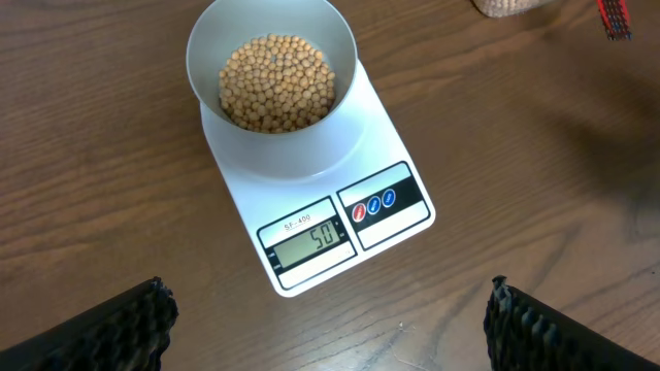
fingertips to the white scale seen at (397, 232) along approach axis (cm)	17
jaw alignment to the pale bowl seen at (274, 88) (cm; count right and up as positive)	[-5, +2]
left/right shift for the white scale seen at (397, 232) (cm; count right as positive)	+6
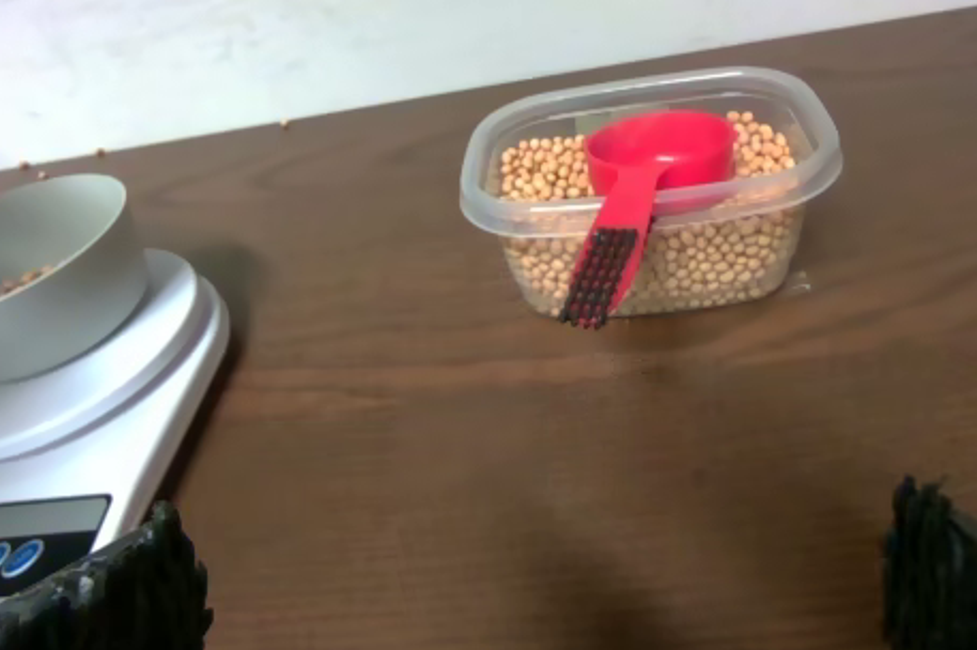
fingertips to the container seen at (691, 264) along approach axis (cm)	21
left/right shift for the container seen at (691, 264) (cm; positive means right)	+7
